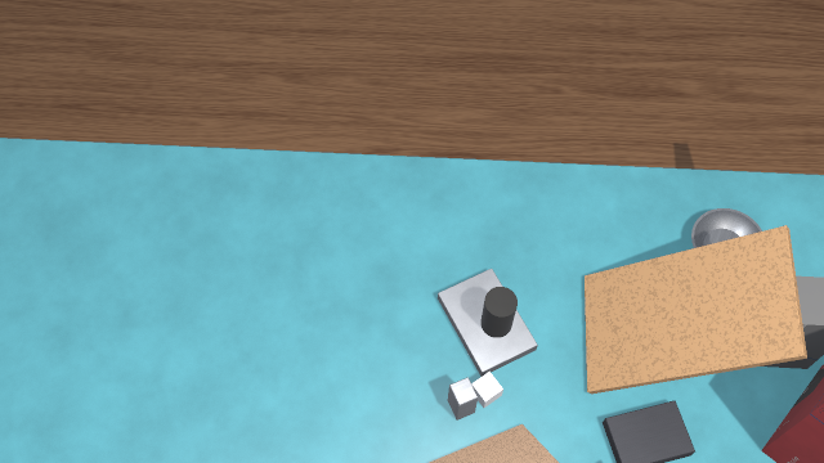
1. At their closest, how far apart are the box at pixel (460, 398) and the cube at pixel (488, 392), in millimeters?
about 5 millimetres
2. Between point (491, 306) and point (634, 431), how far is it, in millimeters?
about 186 millimetres
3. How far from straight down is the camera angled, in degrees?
about 27 degrees
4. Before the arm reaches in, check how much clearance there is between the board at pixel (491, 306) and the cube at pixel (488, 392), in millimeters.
about 4 millimetres
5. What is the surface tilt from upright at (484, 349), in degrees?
about 90 degrees
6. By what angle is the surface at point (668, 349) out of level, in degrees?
about 39 degrees
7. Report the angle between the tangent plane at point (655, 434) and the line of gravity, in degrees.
about 90 degrees
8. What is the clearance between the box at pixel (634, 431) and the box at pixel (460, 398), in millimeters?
about 128 millimetres
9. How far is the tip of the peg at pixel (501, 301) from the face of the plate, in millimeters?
about 57 millimetres
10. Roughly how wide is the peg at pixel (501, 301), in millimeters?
about 33 millimetres
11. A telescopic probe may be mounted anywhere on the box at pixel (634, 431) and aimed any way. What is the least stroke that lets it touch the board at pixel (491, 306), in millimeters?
about 99 millimetres
